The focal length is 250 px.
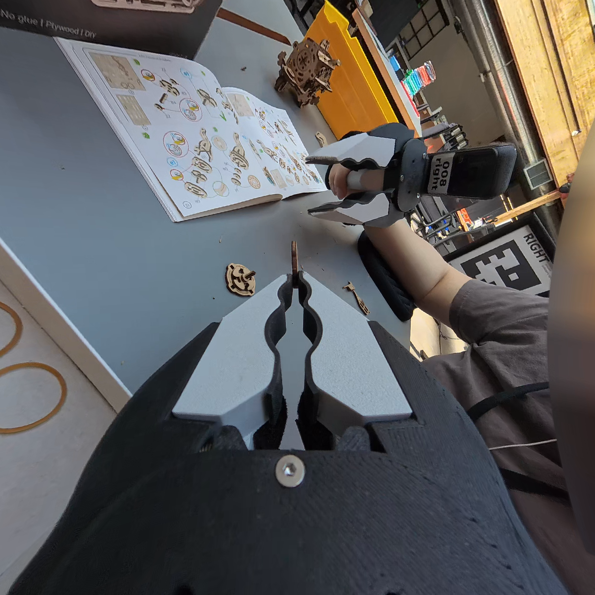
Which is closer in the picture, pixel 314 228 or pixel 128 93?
pixel 128 93

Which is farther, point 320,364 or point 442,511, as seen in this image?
point 320,364

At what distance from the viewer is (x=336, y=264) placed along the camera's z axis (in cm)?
35.8

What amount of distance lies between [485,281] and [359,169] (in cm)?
76.3

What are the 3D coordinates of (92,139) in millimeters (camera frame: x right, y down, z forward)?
(-135, -104, 164)

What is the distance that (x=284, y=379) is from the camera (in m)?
0.215

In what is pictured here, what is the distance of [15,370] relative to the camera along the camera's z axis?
10.7cm

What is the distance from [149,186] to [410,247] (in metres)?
0.403

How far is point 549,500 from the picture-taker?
23.3 cm

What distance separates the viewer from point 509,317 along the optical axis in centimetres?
38.3

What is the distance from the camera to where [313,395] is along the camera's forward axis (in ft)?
0.231

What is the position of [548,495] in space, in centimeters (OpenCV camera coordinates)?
(23.5, 18.5, 23.3)

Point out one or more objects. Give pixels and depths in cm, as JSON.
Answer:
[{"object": "open instruction booklet", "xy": [193, 135], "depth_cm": 21.8}, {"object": "built wooden model", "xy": [304, 72], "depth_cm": 39.3}, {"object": "short upright pin", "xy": [250, 275], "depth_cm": 20.5}, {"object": "thin round wooden disc", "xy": [294, 257], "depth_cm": 14.7}]

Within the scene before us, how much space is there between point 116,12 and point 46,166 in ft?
0.445

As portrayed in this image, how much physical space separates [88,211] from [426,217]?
4.344 metres

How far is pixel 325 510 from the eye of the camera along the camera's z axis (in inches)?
1.77

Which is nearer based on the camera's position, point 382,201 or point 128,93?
point 128,93

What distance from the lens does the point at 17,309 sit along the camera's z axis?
113mm
